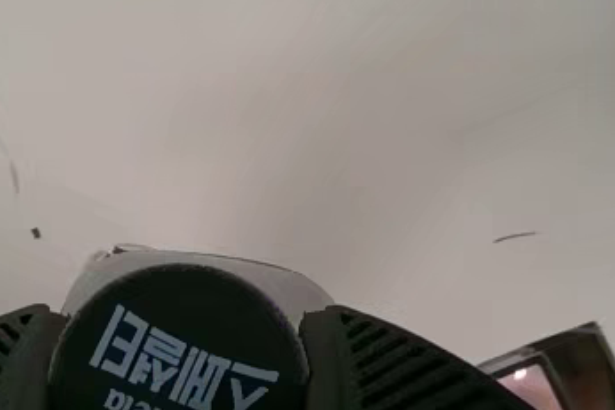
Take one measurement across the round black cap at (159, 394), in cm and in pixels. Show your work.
Actual span ≈ 3.7 cm
Edge pixels: (50, 394), (303, 394)
Span in pixels = 303 - 50 = 253 px
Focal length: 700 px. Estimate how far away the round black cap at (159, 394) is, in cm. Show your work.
Depth = focal length × actual span / span in pixels = 700 × 3.7 / 253 = 10.2 cm
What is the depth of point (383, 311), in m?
0.369
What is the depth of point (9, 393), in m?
0.099
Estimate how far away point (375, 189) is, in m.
0.392
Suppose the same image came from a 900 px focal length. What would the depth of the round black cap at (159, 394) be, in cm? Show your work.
Depth = focal length × actual span / span in pixels = 900 × 3.7 / 253 = 13.2 cm
